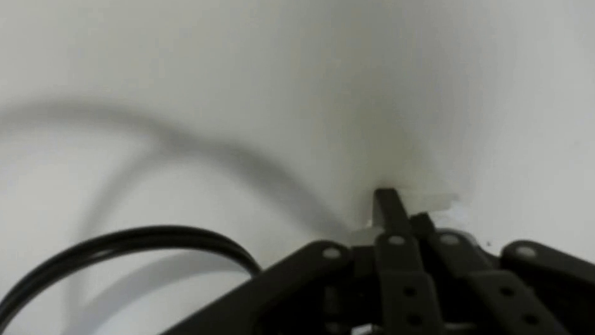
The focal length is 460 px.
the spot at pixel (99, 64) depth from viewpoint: 13.8 centimetres
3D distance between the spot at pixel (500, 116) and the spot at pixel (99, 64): 13.4 centimetres
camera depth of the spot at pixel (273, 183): 16.0 centimetres
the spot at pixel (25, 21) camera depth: 13.1 centimetres
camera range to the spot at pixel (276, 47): 14.4 centimetres
